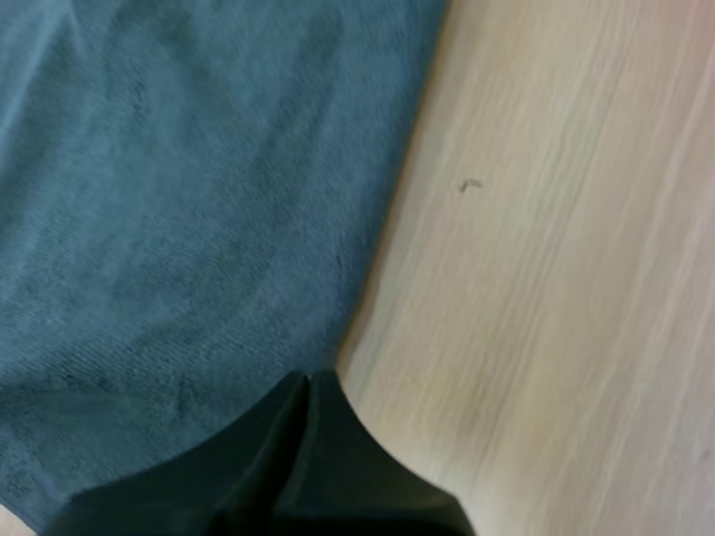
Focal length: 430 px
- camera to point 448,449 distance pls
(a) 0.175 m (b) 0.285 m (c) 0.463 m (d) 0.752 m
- a
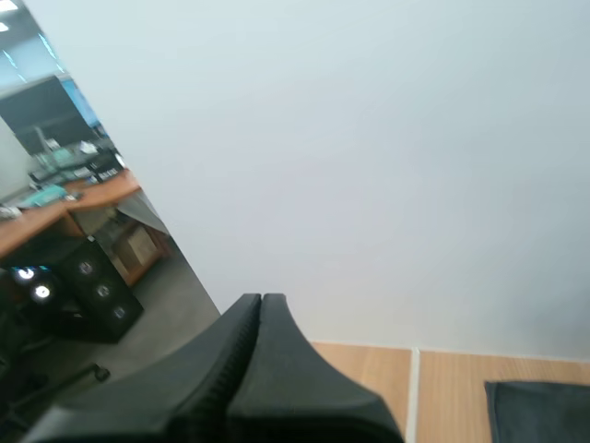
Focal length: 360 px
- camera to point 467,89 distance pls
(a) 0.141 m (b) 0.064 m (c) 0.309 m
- c
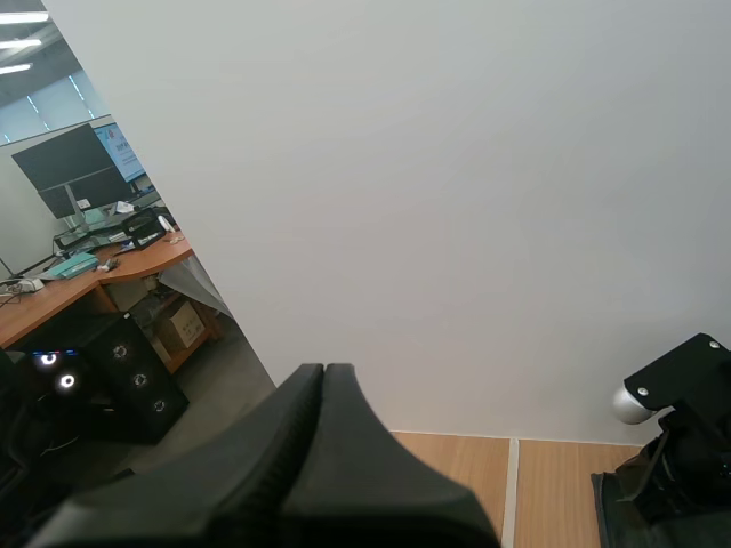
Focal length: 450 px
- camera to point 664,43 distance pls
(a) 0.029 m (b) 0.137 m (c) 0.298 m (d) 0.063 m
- c
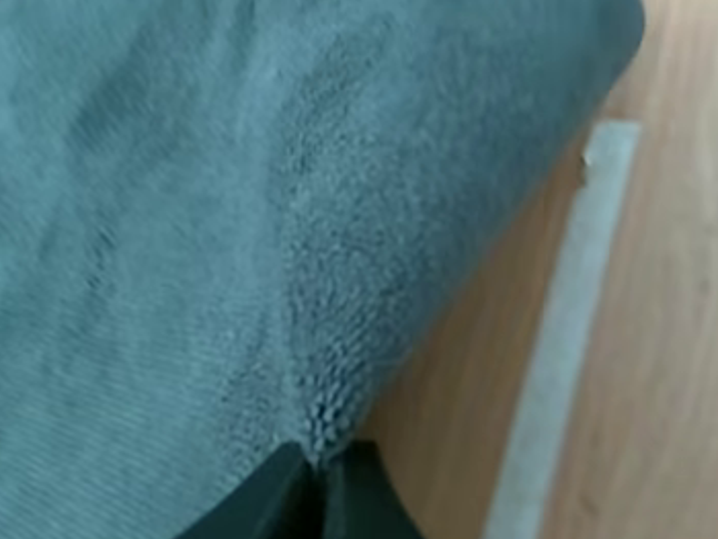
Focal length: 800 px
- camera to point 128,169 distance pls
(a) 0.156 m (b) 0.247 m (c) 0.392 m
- b
